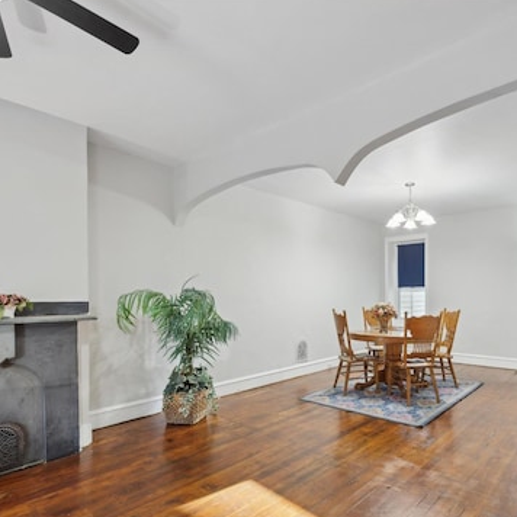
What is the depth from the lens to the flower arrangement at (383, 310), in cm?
475.0
